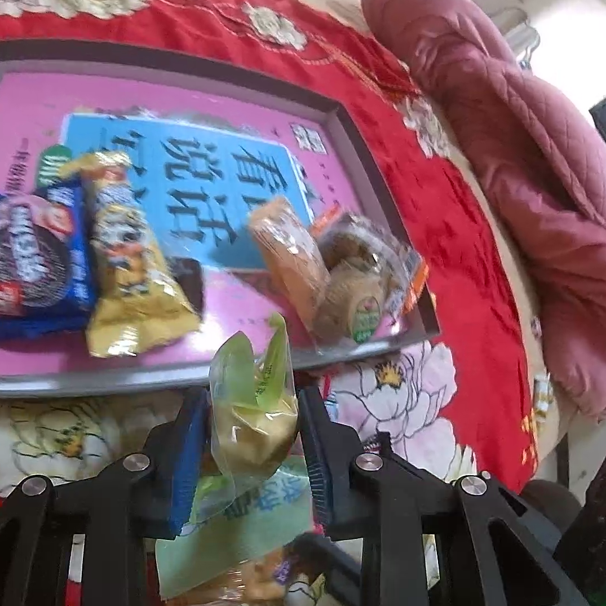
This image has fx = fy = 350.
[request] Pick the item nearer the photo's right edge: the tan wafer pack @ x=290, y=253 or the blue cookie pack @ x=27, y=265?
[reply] the tan wafer pack
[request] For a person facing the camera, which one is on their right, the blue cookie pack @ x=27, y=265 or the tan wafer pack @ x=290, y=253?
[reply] the blue cookie pack
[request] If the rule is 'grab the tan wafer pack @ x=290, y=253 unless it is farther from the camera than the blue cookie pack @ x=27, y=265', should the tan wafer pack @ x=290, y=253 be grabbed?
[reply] no
